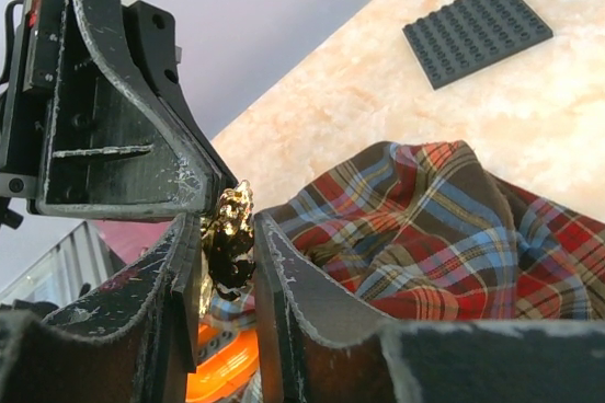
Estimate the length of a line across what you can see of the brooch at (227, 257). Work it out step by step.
Actual size ≈ 3.3 cm
Edges: (226, 189), (229, 301)
Size in pixels = √((229 − 226)² + (301 − 189)²) = 112 px
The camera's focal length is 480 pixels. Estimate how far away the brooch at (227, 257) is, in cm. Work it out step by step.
Distance = focal length × actual size / size in pixels = 480 × 3.3 / 112 = 14.1 cm
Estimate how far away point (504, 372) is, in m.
0.031
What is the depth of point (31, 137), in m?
0.198
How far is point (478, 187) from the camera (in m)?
0.274
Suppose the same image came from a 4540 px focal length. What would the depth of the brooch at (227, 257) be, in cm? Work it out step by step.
Distance = focal length × actual size / size in pixels = 4540 × 3.3 / 112 = 133.8 cm
